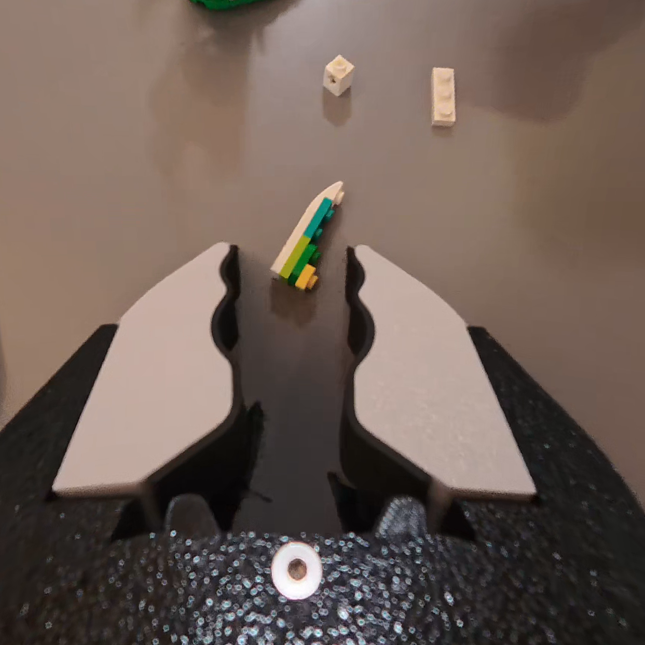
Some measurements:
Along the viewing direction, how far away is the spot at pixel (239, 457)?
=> 0.080m
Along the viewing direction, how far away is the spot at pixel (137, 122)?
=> 0.149m
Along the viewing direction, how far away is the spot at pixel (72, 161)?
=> 0.144m
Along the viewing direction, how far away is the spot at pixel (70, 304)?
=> 0.136m
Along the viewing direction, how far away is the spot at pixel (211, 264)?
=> 0.111m
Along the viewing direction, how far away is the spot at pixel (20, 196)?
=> 0.141m
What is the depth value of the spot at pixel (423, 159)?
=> 0.156m
